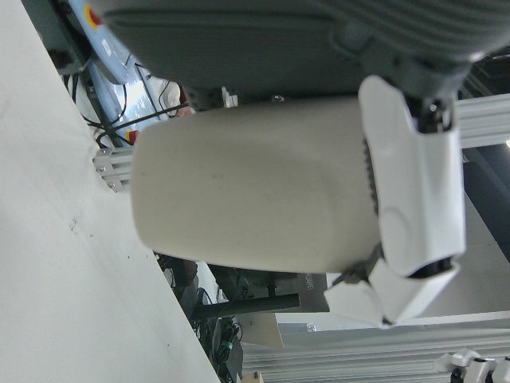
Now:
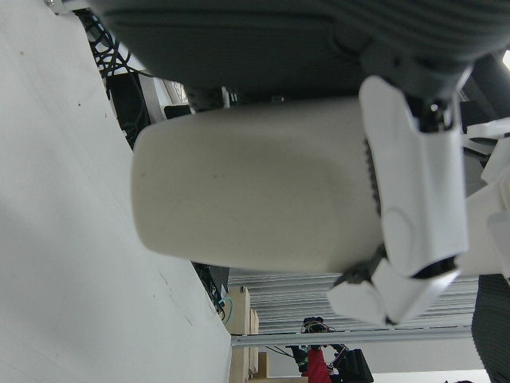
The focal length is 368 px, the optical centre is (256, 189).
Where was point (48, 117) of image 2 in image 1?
[107, 282]
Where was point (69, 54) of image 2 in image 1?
[122, 218]
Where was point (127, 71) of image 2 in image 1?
hidden
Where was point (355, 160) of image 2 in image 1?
moved
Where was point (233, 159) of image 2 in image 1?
moved
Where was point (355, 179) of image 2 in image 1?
moved
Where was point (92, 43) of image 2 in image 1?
hidden
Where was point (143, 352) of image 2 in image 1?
out of view
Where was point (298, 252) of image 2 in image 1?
moved
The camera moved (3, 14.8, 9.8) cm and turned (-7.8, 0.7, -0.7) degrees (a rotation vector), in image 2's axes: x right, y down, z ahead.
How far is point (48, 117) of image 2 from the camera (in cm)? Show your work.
Match in image 1: (107, 282)
Lens distortion: small
Without the rotation = (107, 282) rotated by (7.8, -0.7, 0.7) degrees = (105, 229)
Shift in y = 229 − 117 = 112 px
Pixels from centre = 229 − 189 = 40 px
Depth = (focal length × move down − pixels from centre × move ahead) ÷ shift = (368 × 14.8 − 40 × 9.8) ÷ 112 = (5446.4 − 392) ÷ 112 = 5054.4 ÷ 112 = 45.1 cm
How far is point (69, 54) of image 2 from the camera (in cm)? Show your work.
Match in image 1: (122, 218)
Lens distortion: small
Without the rotation = (122, 218) rotated by (7.8, -0.7, 0.7) degrees = (117, 166)
Shift in y = 166 − 54 = 112 px
Pixels from centre = 166 − 189 = -23 px
Depth = (focal length × move down − pixels from centre × move ahead) ÷ shift = (368 × 14.8 − (-23) × 9.8) ÷ 112 = (5446.4 − (-225.4)) ÷ 112 = 5671.8 ÷ 112 = 50.6 cm
